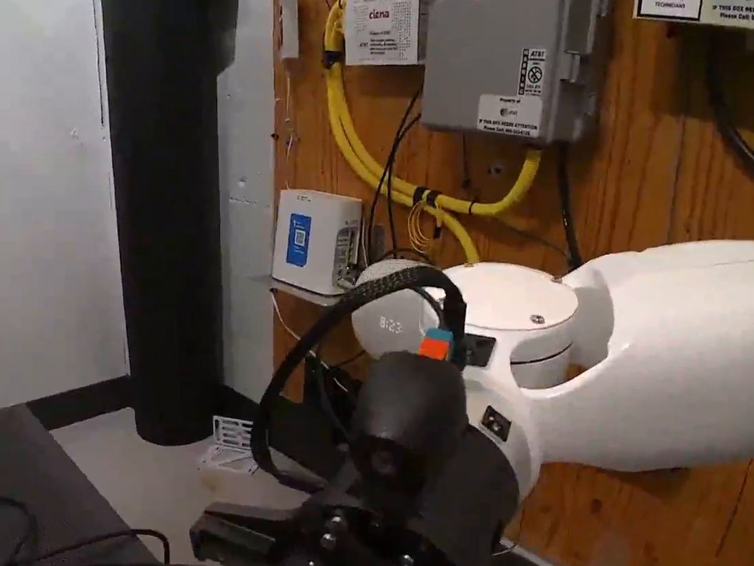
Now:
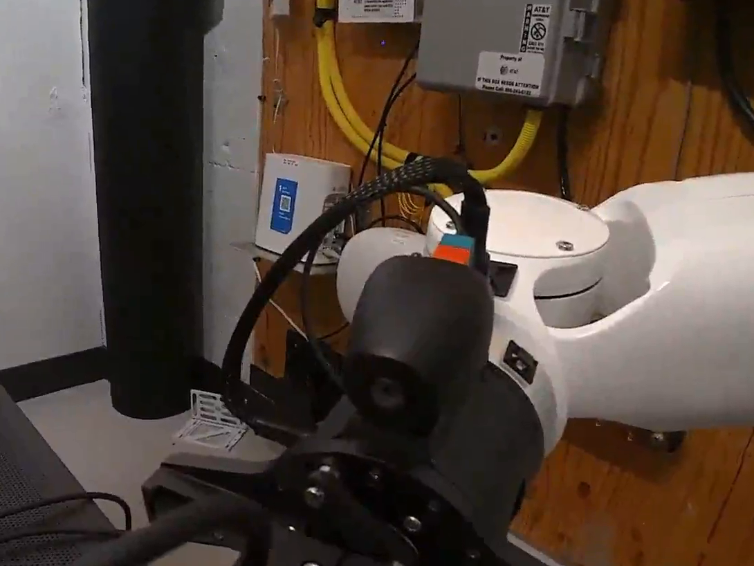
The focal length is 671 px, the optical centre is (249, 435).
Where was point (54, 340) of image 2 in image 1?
[81, 371]
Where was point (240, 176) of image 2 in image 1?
[256, 210]
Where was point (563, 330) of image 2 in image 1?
[537, 390]
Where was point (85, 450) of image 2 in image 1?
[117, 479]
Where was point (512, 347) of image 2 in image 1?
[489, 412]
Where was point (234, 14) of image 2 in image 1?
[246, 55]
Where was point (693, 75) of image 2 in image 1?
[685, 108]
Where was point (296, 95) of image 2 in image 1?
[307, 134]
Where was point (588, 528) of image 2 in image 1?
[602, 543]
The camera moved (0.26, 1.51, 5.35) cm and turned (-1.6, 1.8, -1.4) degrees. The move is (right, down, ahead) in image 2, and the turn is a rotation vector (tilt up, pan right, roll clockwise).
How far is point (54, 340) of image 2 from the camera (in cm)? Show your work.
Same point in image 1: (81, 371)
Lens distortion: small
Corrected for the turn = (81, 371) rotated by (1.6, -1.8, 1.4) degrees = (60, 347)
Parallax in y = 347 − 340 = 7 px, too small to triangulate
Depth by eye ≈ 191.9 cm
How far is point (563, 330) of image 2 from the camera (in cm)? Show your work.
Same point in image 1: (537, 390)
Lens distortion: small
Corrected for the turn = (537, 390) rotated by (1.6, -1.8, 1.4) degrees = (514, 379)
Parallax in x = 514 − 563 = -49 px
Pixels from centre = 514 − 249 = 265 px
Depth = (focal length × move right − pixels from centre × move ahead) / parallax = (671 × 0.26 − 265 × 5.35) / (-49) = (174.46 − 1417.75) / (-49) = -1243.29 / (-49) = 25.4 cm
